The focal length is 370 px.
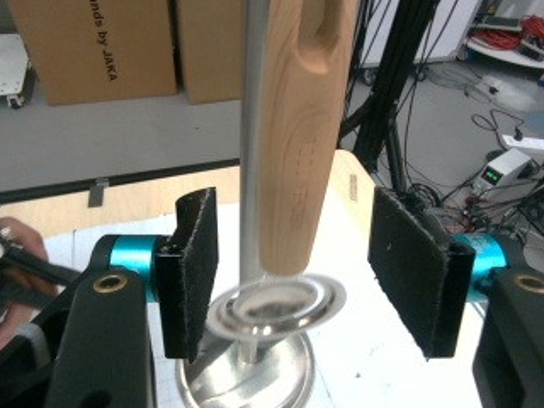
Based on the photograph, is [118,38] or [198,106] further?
[198,106]

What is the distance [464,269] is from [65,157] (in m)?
1.706

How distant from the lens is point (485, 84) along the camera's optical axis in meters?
2.308

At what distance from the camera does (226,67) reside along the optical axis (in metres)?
1.758

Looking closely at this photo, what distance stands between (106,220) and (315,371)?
0.350m

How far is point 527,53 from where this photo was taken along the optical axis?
2332 millimetres

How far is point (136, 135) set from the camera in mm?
1638

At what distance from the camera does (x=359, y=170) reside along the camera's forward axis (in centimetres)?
66.1

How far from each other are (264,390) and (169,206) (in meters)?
0.294

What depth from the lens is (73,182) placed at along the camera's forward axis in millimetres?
1418

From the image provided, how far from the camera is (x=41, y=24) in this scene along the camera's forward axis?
144.8 cm

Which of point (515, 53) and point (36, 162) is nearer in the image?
point (36, 162)

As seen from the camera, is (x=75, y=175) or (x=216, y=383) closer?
(x=216, y=383)

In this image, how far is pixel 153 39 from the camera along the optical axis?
1.655m

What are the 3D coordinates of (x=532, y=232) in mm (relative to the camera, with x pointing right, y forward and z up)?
(1031, 1498, -111)

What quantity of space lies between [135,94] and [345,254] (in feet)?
5.360

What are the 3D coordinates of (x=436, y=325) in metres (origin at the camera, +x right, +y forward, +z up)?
(0.034, 0.077, -0.025)
